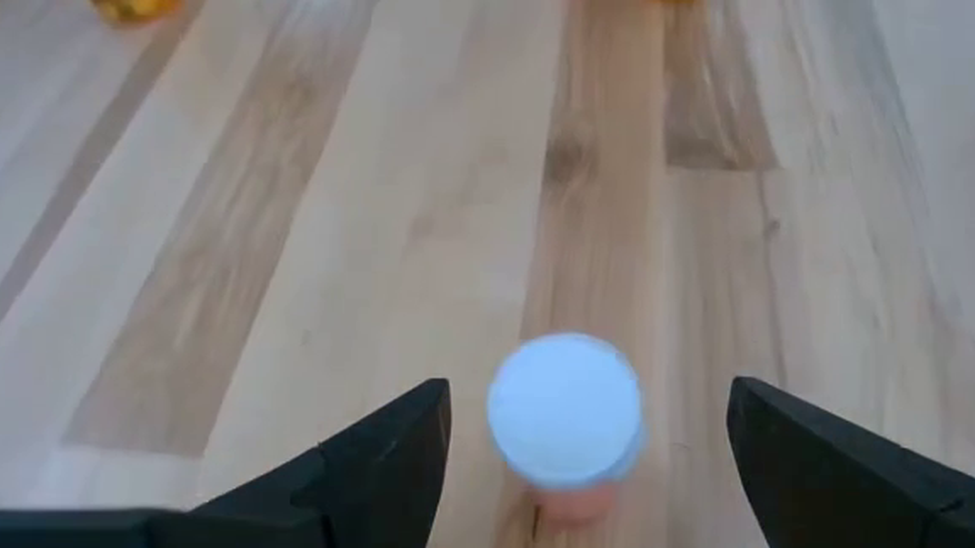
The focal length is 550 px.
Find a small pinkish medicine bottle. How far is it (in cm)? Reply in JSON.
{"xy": [565, 397], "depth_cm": 9.1}
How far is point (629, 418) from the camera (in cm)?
8.9
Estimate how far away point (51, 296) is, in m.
0.186
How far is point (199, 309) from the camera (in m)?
0.179
